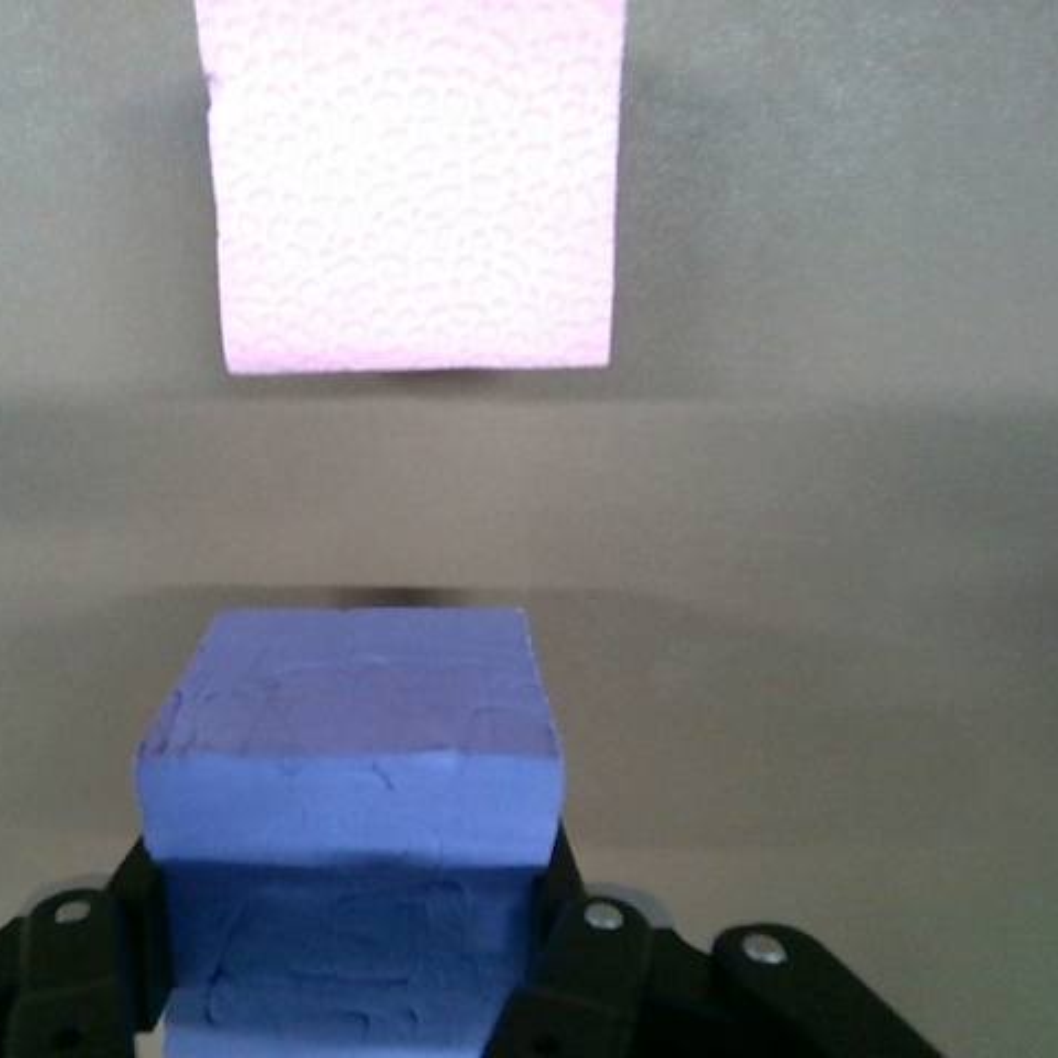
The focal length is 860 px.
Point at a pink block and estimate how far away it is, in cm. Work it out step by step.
Pixel: (408, 186)
Edge pixels: (212, 187), (616, 187)
Apparent size = 616 − 212 = 404 px
Actual size ≈ 5.9 cm
Depth = focal length × actual size / apparent size = 860 × 5.9 / 404 = 12.6 cm
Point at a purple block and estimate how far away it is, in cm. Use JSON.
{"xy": [347, 761], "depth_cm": 11.6}
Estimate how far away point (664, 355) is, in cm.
18.8
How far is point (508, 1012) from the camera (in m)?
0.089
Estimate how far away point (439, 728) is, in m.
0.123
